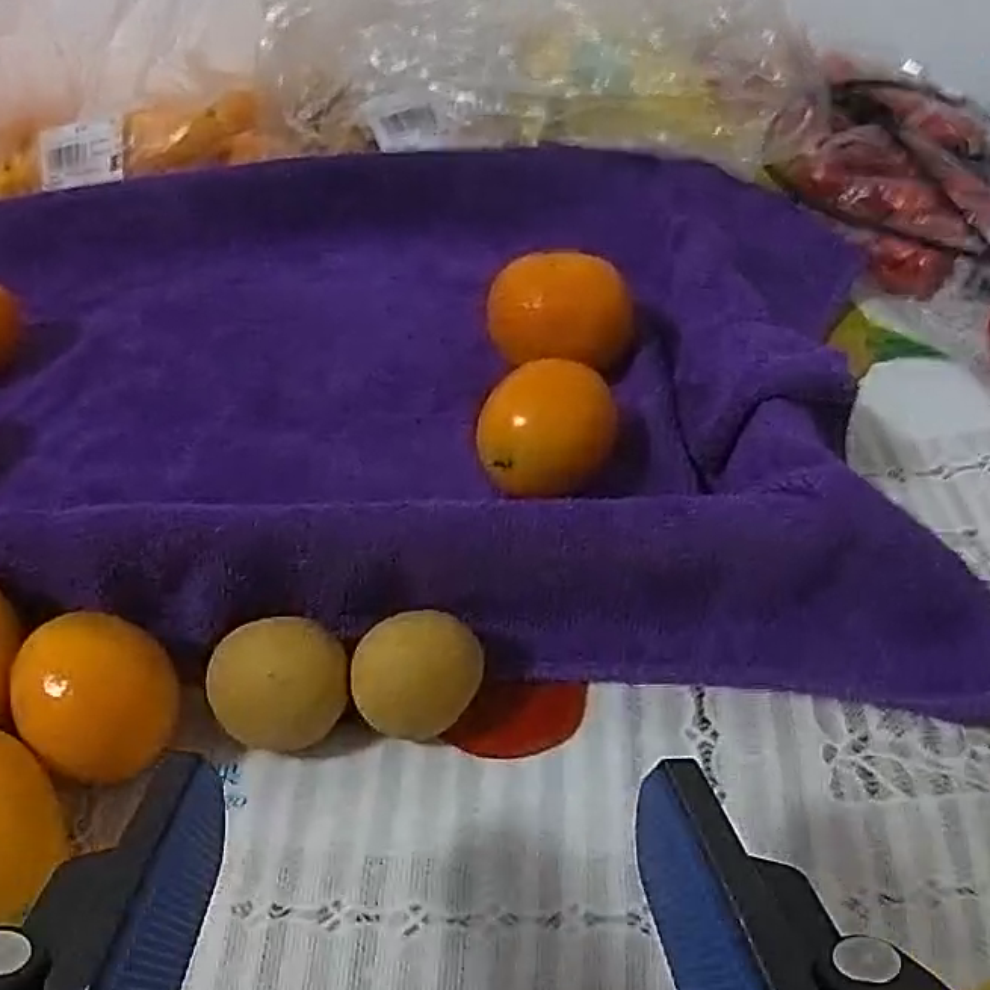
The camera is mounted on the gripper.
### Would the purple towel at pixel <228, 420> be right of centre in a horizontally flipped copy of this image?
Yes

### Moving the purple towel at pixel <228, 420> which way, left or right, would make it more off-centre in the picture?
Left

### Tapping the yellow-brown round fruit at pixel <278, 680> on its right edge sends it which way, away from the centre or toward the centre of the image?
Away from the centre

